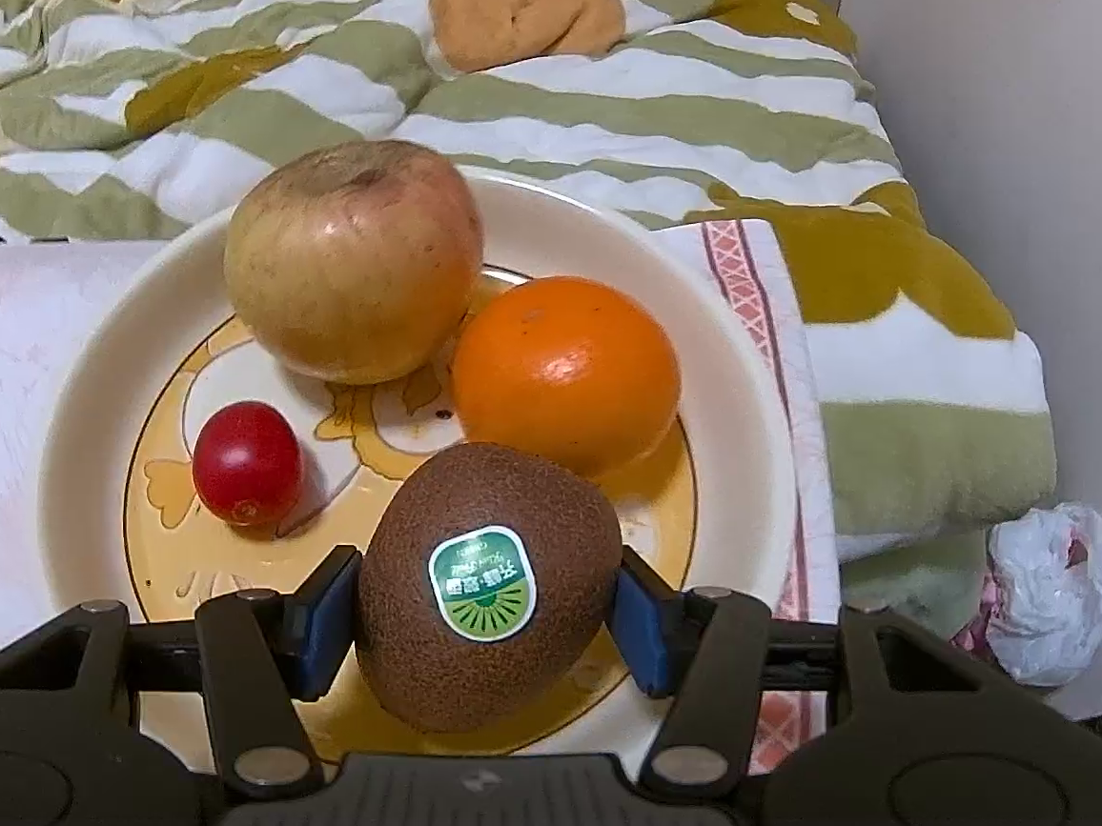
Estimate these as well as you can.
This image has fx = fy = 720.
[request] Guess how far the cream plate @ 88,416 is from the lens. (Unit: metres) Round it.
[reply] approximately 0.18 metres
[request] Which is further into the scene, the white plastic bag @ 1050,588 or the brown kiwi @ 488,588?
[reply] the white plastic bag
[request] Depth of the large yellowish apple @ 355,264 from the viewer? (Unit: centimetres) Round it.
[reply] approximately 17 centimetres
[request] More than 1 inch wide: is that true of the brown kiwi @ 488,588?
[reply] yes
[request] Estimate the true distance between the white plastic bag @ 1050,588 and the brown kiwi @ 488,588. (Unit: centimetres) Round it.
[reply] approximately 58 centimetres
